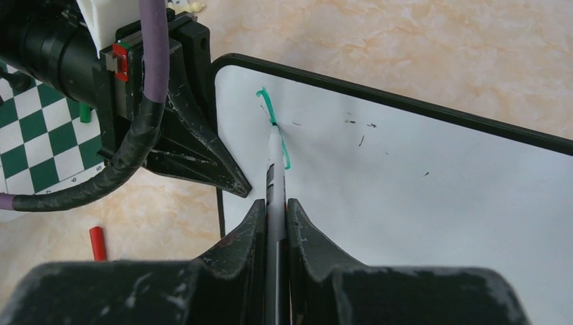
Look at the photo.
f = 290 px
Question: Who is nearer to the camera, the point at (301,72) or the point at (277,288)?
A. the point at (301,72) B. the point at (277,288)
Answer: B

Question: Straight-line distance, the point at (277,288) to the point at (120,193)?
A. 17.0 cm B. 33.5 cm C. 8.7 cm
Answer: B

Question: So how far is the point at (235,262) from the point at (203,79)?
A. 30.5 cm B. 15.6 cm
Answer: B

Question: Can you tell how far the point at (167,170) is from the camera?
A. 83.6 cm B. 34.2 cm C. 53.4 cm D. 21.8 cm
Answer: D

